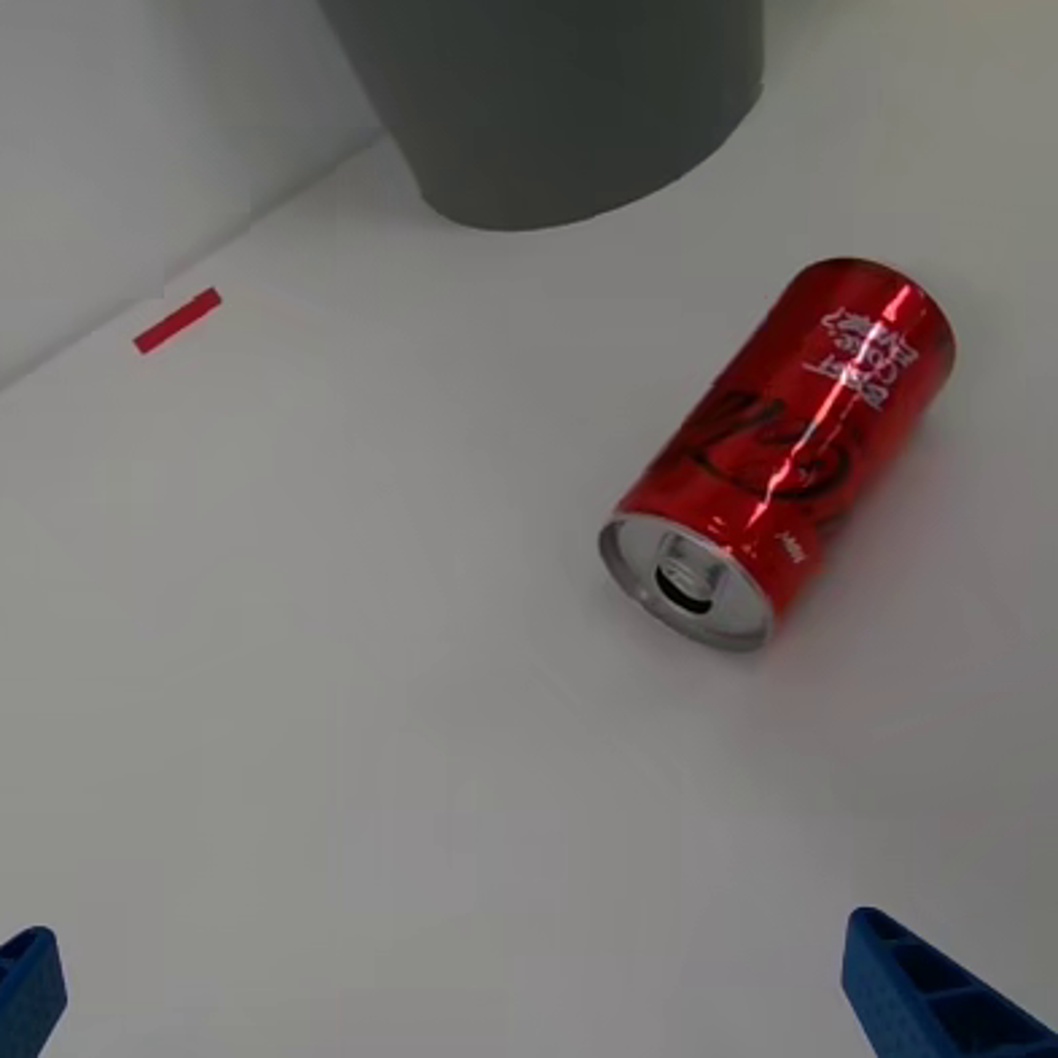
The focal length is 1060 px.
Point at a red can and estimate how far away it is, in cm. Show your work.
Position in the image: (749, 496)
Edges: (660, 615), (910, 281)
Span in the image = √((910 − 660)² + (615 − 281)²) = 417 px
Real span ≈ 10.9 cm
Depth = focal length × real span / span in the image = 1060 × 10.9 / 417 = 27.7 cm
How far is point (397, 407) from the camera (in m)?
0.401
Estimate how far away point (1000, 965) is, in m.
0.222
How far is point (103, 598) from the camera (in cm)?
40.0
